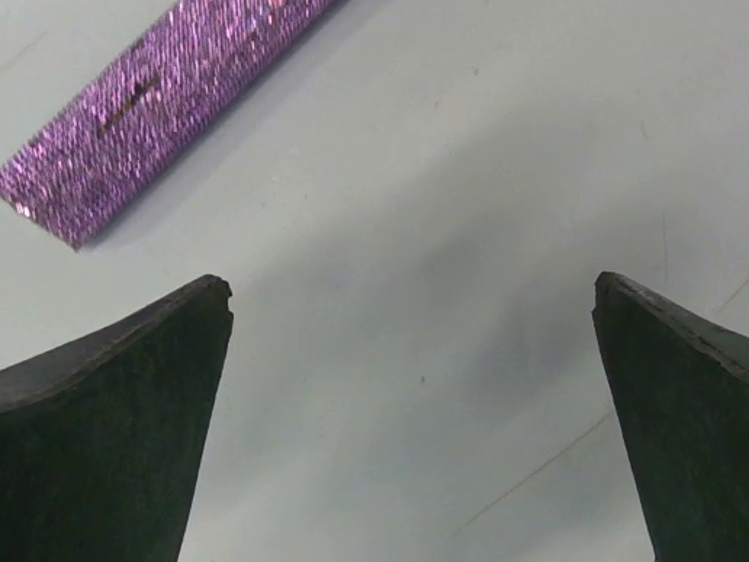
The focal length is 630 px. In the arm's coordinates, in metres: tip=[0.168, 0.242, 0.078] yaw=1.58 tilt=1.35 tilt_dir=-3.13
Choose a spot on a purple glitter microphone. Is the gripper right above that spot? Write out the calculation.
Purple glitter microphone: pixel (128, 125)
Going straight down, the gripper lands at: (415, 359)
Gap right in the picture ≈ -0.097 m
Gap up in the picture ≈ 0.071 m
Picture right, in the arm's axes = (cos(yaw), sin(yaw)) = (cos(1.58), sin(1.58)) = (-0.009, 1.000)
Picture up, in the arm's axes = (-sin(yaw), cos(yaw)) = (-1.000, -0.009)
Move = gap right × picture right + gap up × picture up = -0.097 × (-0.009, 1.000) + 0.071 × (-1.000, -0.009) = (-0.070, -0.098) m
Target = tip + move = (0.168, 0.242) + (-0.070, -0.098) = (0.098, 0.144) m
Distance to move = √((-0.070)² + (-0.098)²) = 0.120 m
Lined up (within 0.02 m)? 0.120 ≥ 0.02, so no
